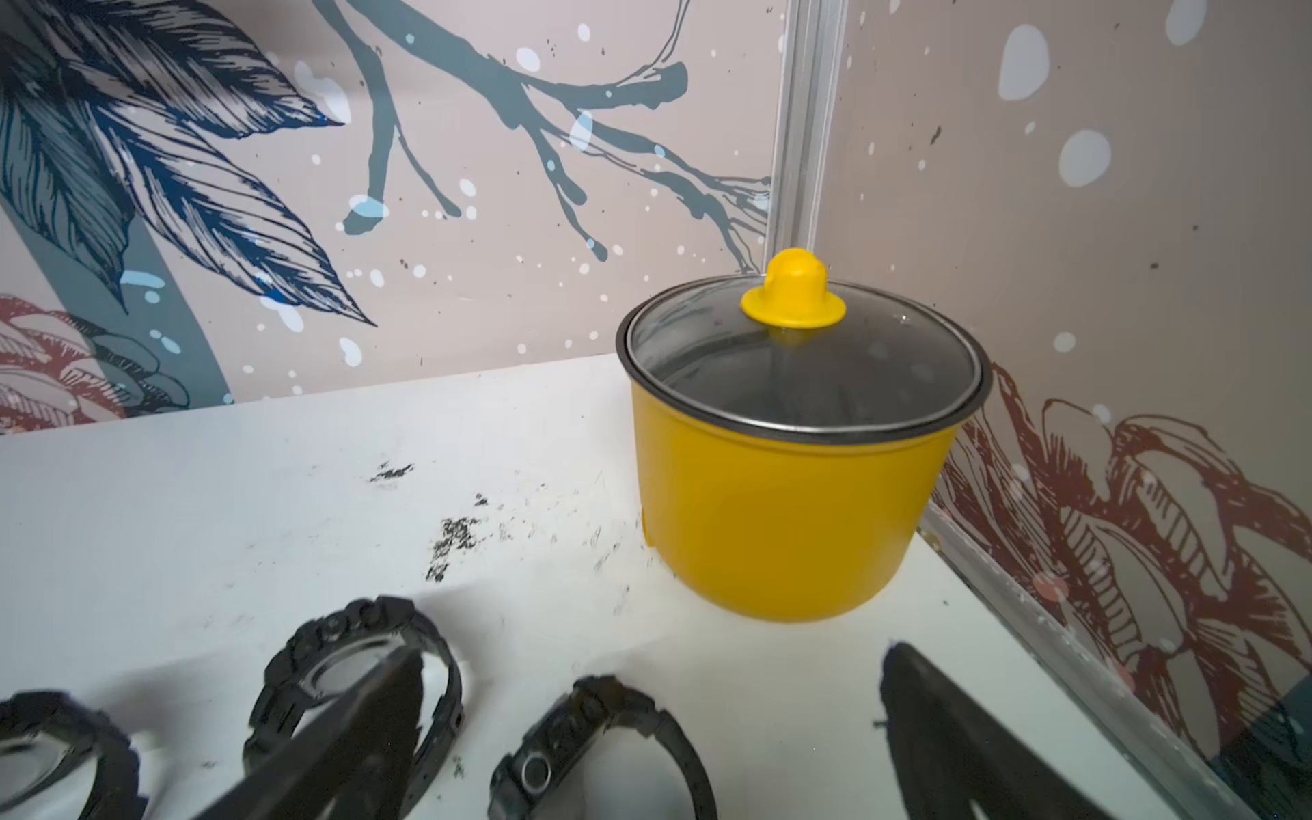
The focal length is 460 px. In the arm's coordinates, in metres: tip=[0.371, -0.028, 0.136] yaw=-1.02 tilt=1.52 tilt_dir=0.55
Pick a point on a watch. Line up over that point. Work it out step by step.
Watch: at (603, 704)
Going straight down, the gripper lands: below the picture
Offset right in the picture ≈ -0.020 m
Offset up in the picture ≈ 0.036 m
Picture right, in the arm's axes = (cos(yaw), sin(yaw)) = (cos(-1.02), sin(-1.02)) = (0.523, -0.852)
Picture up, in the arm's axes = (-sin(yaw), cos(yaw)) = (0.852, 0.523)
Move = offset right × picture right + offset up × picture up = -0.020 × (0.523, -0.852) + 0.036 × (0.852, 0.523) = (0.020, 0.036) m
New position = tip + move = (0.371, -0.028) + (0.020, 0.036) = (0.391, 0.008) m
Length of the move = √(0.020² + 0.036²) = 0.041 m
Lined up to begin with (within 0.02 m)? 0.041 ≥ 0.02, so no
